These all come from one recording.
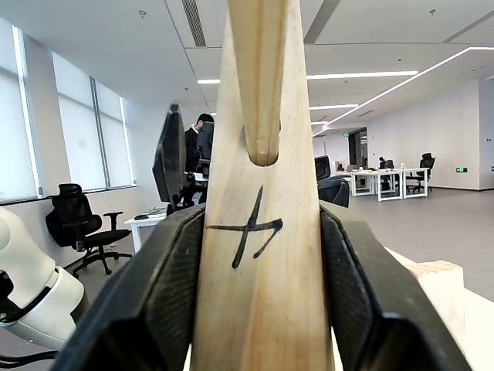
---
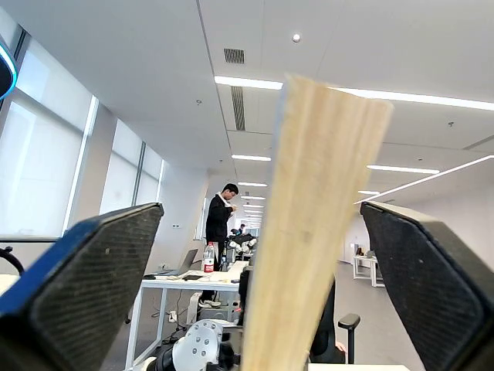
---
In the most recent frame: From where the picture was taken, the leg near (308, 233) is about 3.7 inches away.
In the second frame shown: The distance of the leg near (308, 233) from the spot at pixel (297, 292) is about 1.3 inches.
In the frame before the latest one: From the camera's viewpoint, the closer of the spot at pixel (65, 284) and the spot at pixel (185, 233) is the spot at pixel (185, 233).
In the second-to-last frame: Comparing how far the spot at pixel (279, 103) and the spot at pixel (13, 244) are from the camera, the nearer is the spot at pixel (279, 103).
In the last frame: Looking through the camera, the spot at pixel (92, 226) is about 2.5 inches away.
